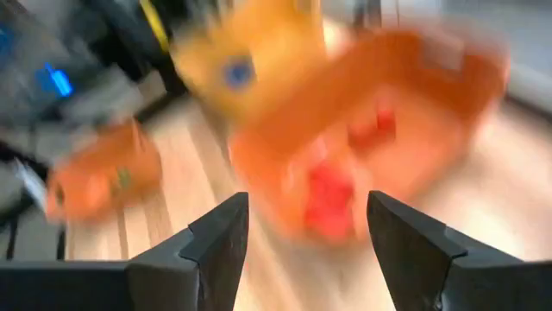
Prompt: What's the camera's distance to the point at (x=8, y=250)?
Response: 61.5 centimetres

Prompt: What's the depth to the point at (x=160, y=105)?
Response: 68.3 centimetres

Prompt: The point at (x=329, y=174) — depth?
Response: 36.4 centimetres

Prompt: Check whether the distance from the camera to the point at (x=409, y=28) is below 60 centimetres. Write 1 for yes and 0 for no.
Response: 1

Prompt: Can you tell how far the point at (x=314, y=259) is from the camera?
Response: 34.6 centimetres

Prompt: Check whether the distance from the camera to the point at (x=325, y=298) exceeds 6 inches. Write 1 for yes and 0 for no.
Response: 1

